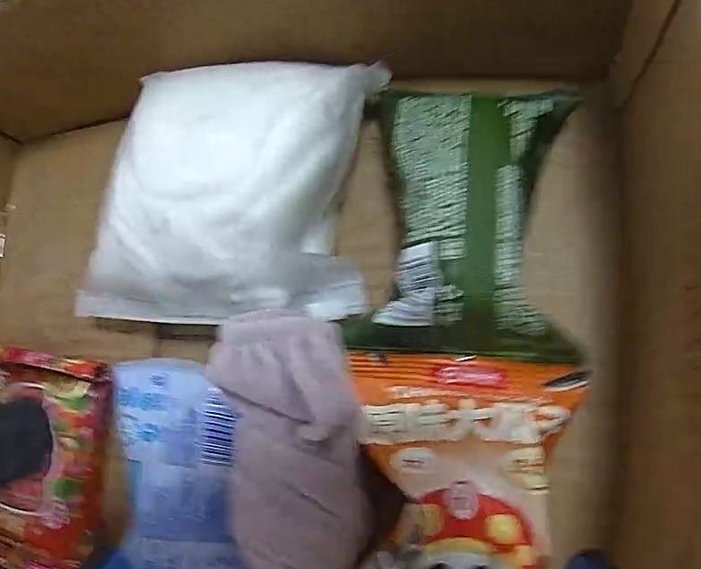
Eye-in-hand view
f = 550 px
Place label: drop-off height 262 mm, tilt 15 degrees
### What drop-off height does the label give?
The label gives a drop-off height of 262 mm.

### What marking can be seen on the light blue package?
It has a barcode printed on it.

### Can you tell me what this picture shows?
It shows a cardboard box holding several packaged items, including a white pack, a green packet, an orange packet with a cartoon mushroom and a blue pack, along with a bunched-up mauve fabric item.

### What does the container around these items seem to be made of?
It seems to be made of brown cardboard.

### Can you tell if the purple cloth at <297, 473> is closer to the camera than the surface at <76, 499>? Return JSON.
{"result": true}

